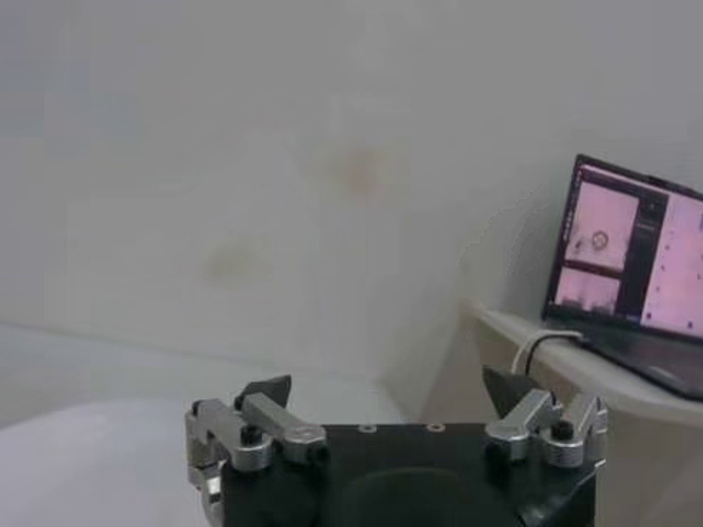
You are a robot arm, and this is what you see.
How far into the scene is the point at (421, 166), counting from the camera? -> Around 72.9 centimeters.
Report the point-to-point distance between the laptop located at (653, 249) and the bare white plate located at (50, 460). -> Straight line: 84.5 centimeters.
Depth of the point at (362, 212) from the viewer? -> Close to 72.2 centimeters.
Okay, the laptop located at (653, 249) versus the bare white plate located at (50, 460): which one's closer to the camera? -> That would be the bare white plate.
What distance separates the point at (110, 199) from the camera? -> 64.9 centimeters, roughly.
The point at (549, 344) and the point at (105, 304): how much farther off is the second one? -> 9.4 centimeters.
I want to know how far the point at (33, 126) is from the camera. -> Its depth is about 63.0 centimeters.
